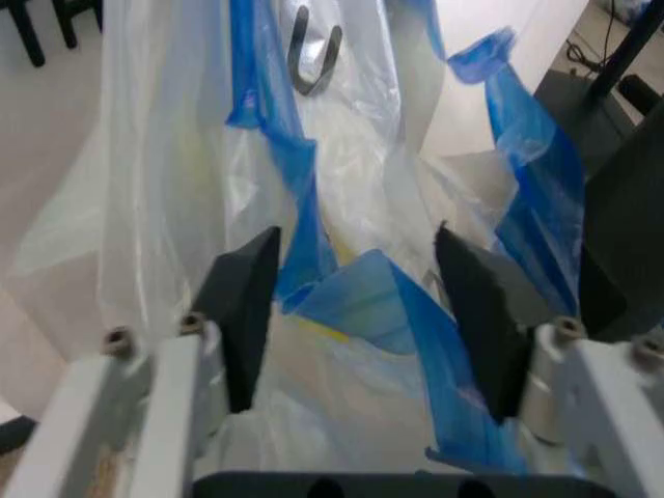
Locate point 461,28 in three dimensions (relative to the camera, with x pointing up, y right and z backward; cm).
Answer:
(18.1, 14.1, -36.5)

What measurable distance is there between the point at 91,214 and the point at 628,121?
1.56m

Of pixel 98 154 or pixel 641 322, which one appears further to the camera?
pixel 641 322

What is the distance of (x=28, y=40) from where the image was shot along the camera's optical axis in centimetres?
15.2

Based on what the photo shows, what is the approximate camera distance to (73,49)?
16.8 cm

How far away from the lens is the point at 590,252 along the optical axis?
0.61m

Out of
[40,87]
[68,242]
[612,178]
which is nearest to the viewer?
[40,87]

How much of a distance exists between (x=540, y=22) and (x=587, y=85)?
3.552ft

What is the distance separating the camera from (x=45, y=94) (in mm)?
168

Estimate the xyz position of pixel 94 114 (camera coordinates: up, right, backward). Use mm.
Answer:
(59, -137, -194)

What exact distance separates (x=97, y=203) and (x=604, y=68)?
1.53 meters

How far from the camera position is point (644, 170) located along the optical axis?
543mm

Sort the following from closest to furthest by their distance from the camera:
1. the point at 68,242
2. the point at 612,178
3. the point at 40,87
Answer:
the point at 40,87 < the point at 68,242 < the point at 612,178

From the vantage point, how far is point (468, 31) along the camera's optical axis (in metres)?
0.37

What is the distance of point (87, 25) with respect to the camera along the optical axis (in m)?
0.17

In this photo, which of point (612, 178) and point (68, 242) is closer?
point (68, 242)

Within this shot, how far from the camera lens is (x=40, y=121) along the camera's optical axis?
6.84 inches

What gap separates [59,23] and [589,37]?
2.07 metres

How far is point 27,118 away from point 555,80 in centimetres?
145.8

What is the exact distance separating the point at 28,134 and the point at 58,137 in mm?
14

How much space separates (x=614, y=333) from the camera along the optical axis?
624mm

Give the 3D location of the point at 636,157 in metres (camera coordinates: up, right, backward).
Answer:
(0.116, 0.508, -0.559)

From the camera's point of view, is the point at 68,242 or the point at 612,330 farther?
the point at 612,330
